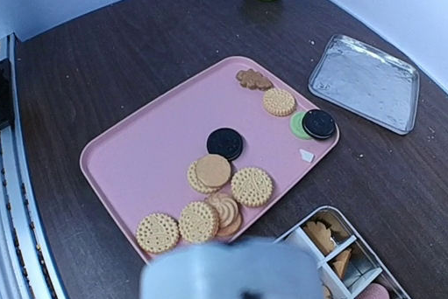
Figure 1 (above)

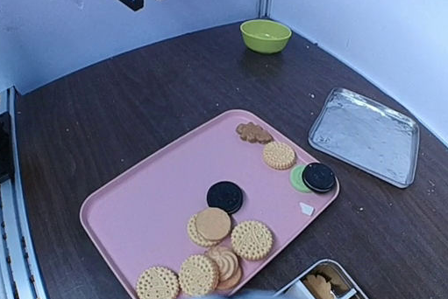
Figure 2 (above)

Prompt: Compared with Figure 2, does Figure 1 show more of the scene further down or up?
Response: Down

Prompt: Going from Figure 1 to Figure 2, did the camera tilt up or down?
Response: Up

